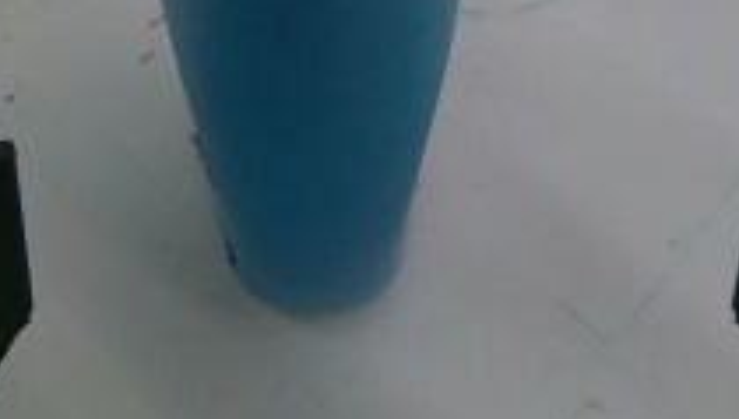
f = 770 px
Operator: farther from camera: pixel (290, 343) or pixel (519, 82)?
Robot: pixel (519, 82)
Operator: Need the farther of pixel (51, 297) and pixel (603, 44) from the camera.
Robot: pixel (603, 44)
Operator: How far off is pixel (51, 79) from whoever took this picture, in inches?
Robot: 8.6
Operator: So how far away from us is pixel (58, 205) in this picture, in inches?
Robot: 8.0
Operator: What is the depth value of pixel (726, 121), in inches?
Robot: 8.9
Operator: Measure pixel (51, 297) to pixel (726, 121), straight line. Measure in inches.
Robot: 7.6
